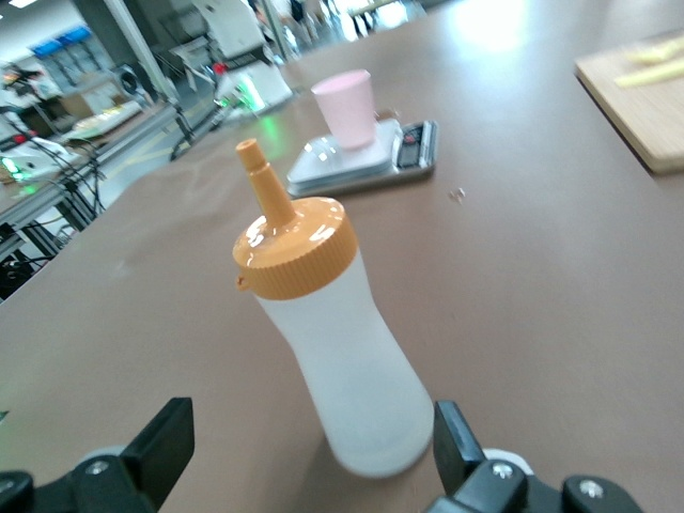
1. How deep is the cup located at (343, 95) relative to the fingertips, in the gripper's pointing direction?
37.5 centimeters
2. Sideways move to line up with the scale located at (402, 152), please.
9.1 centimeters to the right
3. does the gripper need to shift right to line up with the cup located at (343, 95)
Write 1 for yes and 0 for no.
1
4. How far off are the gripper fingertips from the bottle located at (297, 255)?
6.1 centimeters
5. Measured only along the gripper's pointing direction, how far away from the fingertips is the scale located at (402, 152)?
40.1 centimeters
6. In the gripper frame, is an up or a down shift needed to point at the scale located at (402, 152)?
up
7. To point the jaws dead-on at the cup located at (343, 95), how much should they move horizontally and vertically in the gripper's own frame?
1.3 centimeters to the right, 21.9 centimeters up
